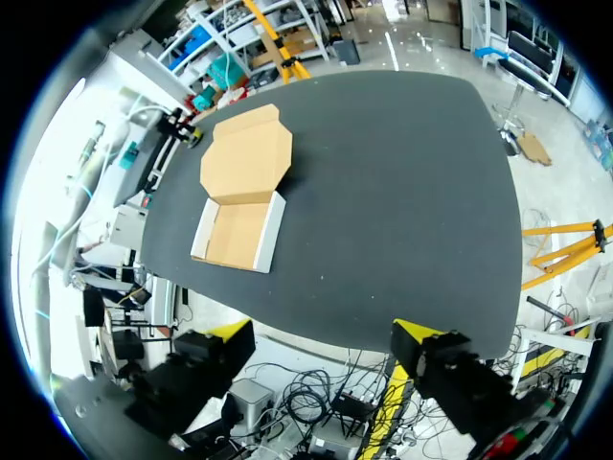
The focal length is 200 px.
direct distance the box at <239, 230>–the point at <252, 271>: 9.6cm
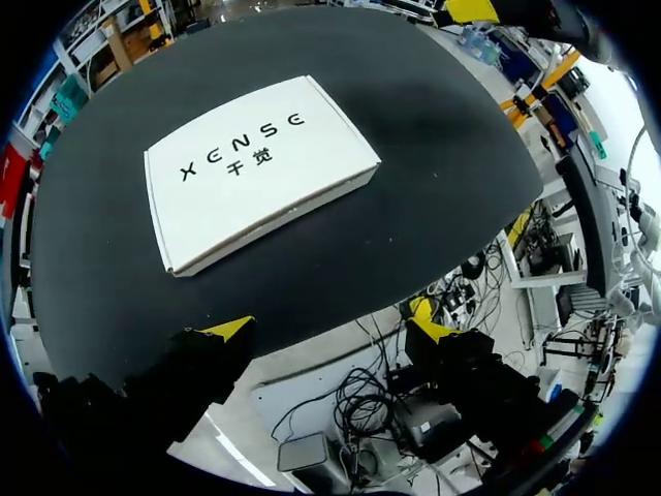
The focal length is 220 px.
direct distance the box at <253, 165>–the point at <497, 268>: 146.0cm
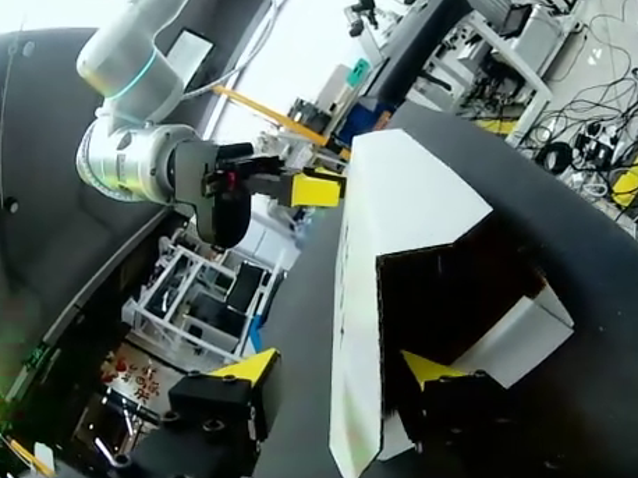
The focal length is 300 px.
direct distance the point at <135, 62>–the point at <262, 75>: 472.9cm
